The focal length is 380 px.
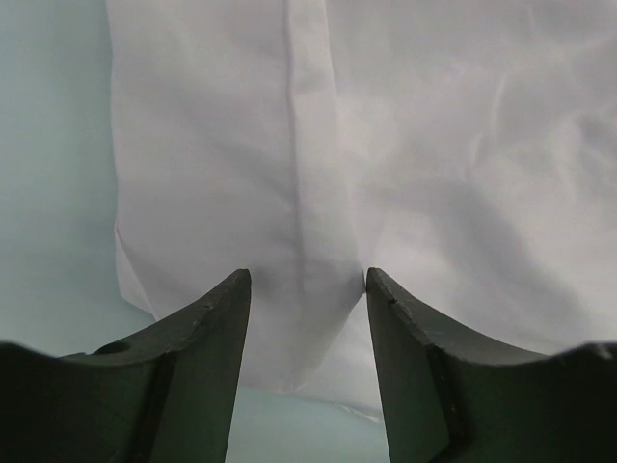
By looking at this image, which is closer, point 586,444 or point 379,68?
point 586,444

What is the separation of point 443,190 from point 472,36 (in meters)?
0.070

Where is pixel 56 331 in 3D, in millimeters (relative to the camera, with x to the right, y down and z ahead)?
(-133, 50, 195)

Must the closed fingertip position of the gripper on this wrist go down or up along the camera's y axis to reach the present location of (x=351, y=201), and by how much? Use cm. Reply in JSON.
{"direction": "up", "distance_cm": 3.4}

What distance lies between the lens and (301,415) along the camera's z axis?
220 millimetres

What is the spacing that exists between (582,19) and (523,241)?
106 mm

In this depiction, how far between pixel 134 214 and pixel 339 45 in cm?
11.9

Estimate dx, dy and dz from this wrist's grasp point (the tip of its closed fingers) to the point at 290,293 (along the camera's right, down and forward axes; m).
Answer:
(-0.007, 0.008, 0.012)

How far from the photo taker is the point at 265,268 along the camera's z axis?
0.163 m

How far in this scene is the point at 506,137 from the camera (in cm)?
18.2

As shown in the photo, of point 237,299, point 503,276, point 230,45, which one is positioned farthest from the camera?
point 503,276

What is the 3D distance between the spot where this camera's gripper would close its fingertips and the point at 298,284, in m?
0.011

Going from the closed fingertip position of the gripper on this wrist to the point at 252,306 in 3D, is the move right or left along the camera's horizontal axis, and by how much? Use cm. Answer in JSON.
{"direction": "left", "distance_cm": 2.5}

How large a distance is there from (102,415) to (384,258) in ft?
0.520

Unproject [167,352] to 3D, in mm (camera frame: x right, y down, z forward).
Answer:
(-28, 22, 71)

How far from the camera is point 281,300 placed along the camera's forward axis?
16.4 centimetres

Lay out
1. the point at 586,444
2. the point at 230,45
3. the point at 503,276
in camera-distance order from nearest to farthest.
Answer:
the point at 586,444 < the point at 230,45 < the point at 503,276

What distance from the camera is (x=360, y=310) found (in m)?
0.203

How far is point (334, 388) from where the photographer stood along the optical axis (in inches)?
8.56

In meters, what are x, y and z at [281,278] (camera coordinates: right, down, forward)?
(-0.013, 0.019, 0.162)

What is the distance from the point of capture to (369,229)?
0.624 ft

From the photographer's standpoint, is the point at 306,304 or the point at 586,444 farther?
the point at 306,304

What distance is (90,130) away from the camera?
0.168 metres

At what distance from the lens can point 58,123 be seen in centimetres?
16.6

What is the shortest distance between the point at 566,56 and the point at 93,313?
0.263 meters

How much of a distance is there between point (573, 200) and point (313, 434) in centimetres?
19.7
